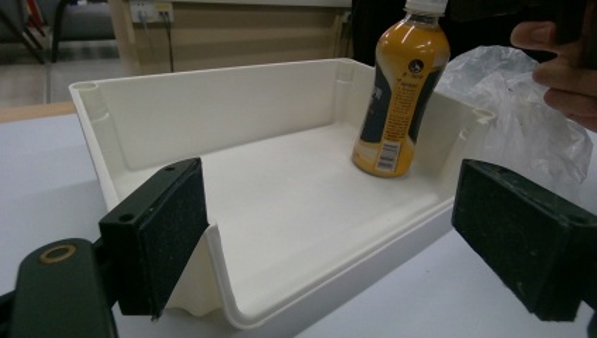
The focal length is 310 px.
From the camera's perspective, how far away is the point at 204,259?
0.440 feet

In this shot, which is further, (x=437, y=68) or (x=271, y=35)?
(x=271, y=35)

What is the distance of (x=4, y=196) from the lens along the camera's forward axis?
24.7cm

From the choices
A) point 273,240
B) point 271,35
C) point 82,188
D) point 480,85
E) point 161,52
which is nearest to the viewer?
point 273,240

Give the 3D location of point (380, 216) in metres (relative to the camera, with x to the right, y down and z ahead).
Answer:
(0.070, 0.040, 0.260)

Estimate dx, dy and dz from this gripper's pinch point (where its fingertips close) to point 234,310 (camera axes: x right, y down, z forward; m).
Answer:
(-0.039, 0.063, 0.028)

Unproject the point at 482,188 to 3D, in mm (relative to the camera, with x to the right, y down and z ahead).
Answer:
(52, 5, 86)

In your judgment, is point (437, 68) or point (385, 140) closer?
point (437, 68)

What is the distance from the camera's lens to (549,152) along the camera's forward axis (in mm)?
319

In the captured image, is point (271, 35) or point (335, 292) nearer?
point (335, 292)

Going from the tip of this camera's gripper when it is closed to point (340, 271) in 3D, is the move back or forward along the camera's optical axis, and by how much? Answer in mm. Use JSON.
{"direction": "forward", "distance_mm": 64}

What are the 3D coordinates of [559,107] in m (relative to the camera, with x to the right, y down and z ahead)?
(0.213, -0.050, 0.247)

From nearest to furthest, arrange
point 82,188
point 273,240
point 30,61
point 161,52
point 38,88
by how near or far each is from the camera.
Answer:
point 273,240 → point 82,188 → point 161,52 → point 38,88 → point 30,61

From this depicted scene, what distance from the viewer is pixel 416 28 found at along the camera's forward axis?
24.6cm

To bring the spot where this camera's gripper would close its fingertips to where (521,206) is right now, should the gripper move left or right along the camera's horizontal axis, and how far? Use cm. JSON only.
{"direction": "right", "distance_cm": 4.3}

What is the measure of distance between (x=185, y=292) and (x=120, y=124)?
168mm

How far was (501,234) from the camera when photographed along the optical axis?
7.9 cm

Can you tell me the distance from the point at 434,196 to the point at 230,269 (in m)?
0.197

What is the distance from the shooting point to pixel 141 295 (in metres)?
0.069

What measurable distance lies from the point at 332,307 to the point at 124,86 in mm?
232

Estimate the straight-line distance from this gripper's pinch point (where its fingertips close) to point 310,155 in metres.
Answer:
0.220

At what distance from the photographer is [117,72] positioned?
241.3 cm

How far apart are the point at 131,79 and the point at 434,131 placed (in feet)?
0.924

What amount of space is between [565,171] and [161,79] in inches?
15.98

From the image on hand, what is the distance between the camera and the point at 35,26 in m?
2.775

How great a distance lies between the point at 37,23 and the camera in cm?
277.0

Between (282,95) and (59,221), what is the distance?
233mm
